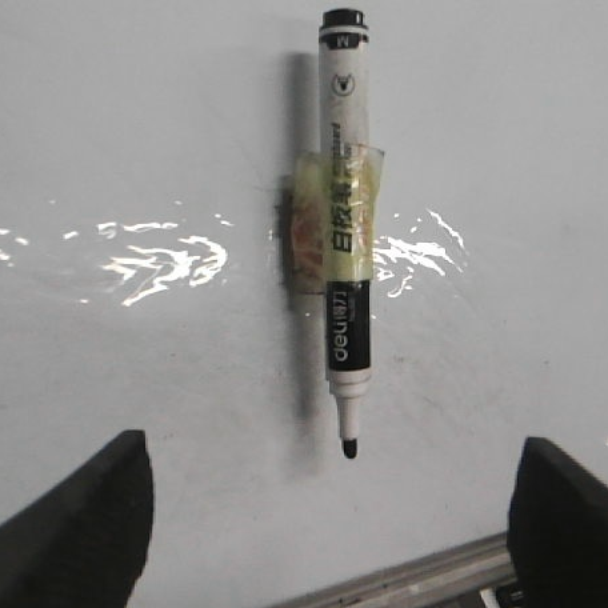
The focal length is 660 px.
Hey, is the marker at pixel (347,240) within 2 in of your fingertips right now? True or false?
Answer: false
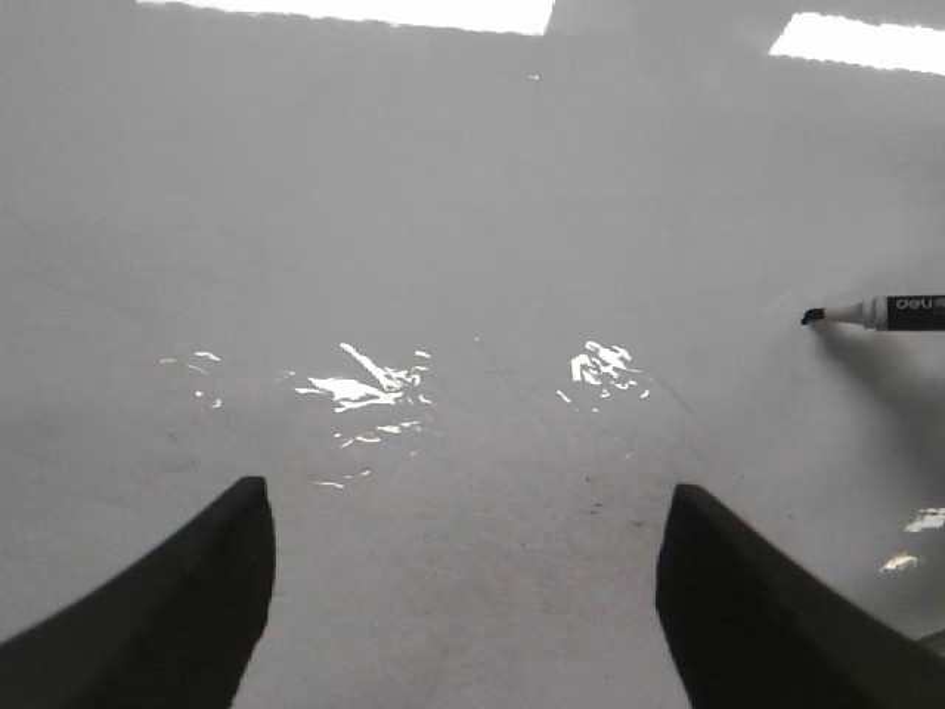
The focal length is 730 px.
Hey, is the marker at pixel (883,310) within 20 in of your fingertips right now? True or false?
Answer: true
